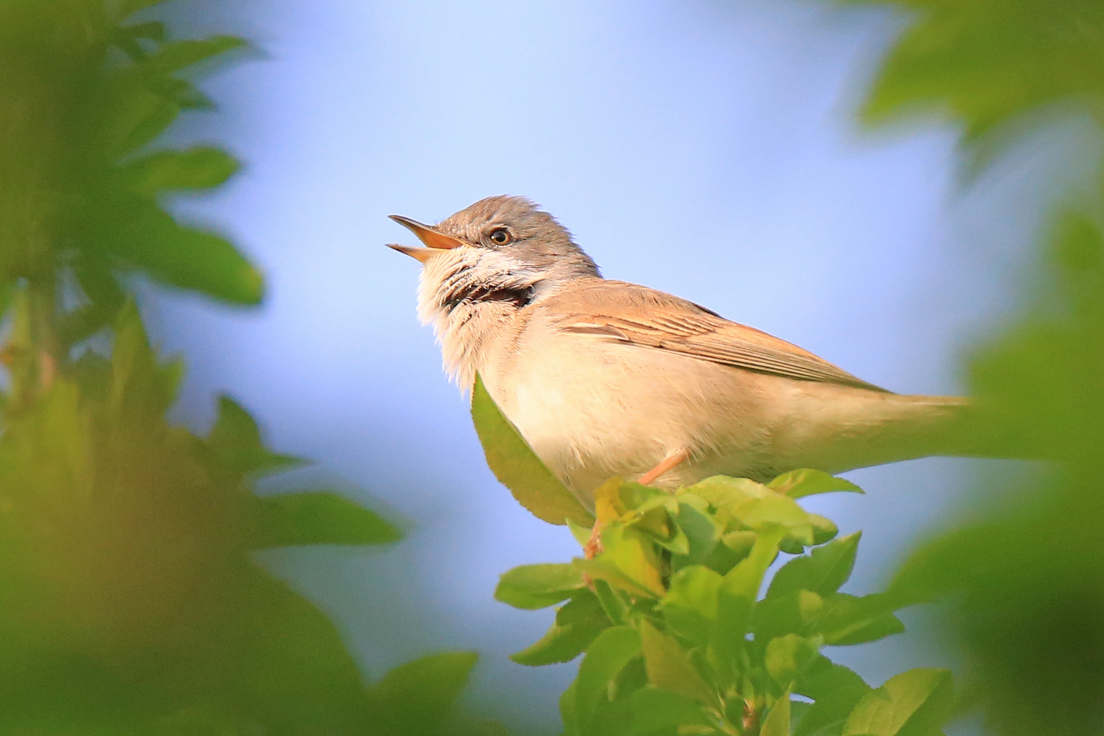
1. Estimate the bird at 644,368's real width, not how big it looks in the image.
4.2 cm
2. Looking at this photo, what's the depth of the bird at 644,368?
28.9 cm
